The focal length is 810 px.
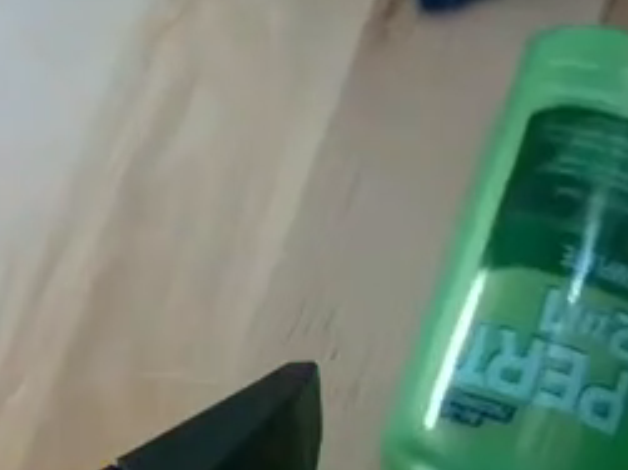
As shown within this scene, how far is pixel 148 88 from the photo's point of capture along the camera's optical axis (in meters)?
0.167

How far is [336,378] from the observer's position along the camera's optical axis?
140 mm

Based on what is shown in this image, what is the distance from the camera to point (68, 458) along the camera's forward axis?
14.2 centimetres

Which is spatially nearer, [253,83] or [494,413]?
[494,413]

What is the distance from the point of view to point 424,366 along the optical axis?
12.0 cm

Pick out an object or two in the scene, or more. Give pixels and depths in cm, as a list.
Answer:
- bright green mini bottle (564,321): 11.3 cm

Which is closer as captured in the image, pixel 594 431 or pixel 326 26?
pixel 594 431

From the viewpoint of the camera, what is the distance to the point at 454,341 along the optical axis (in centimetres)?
11.7

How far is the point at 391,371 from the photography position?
0.458 feet

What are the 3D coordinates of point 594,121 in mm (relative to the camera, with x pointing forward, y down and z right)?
(123, -18, 44)

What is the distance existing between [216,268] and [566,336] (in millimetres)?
66

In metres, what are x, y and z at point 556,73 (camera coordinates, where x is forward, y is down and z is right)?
(0.129, -0.027, 0.040)

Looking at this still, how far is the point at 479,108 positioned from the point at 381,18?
0.028 m

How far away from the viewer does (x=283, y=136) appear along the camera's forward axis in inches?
6.25

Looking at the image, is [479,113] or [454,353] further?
[479,113]

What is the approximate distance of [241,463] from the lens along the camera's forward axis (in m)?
0.079

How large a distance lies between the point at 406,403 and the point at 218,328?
41mm

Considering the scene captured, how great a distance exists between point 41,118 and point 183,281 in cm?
4.4
